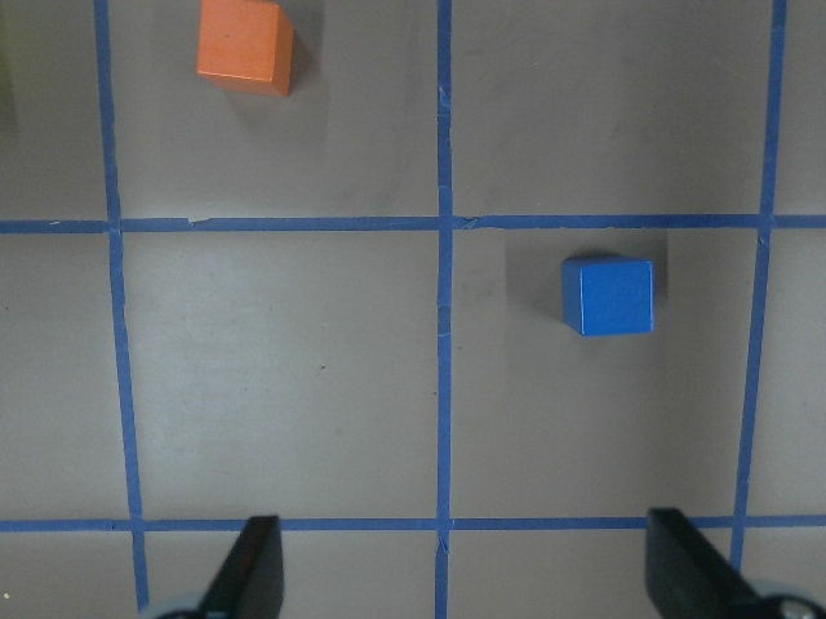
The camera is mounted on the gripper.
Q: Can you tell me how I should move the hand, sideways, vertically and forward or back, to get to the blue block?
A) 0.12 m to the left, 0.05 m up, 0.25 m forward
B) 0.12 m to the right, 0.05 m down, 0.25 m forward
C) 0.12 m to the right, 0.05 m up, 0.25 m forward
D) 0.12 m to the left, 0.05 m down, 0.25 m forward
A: C)
